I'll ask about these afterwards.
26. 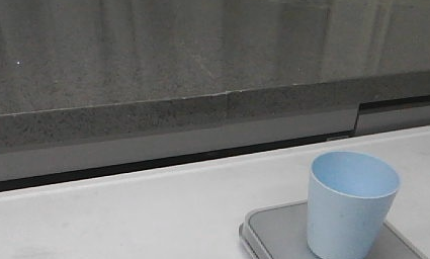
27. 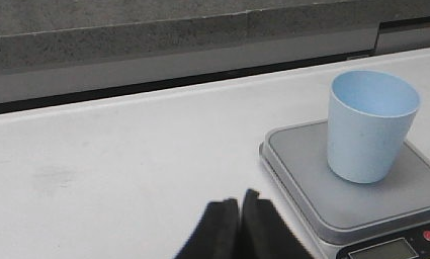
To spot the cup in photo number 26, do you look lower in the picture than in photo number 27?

yes

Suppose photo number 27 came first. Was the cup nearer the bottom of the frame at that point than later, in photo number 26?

no

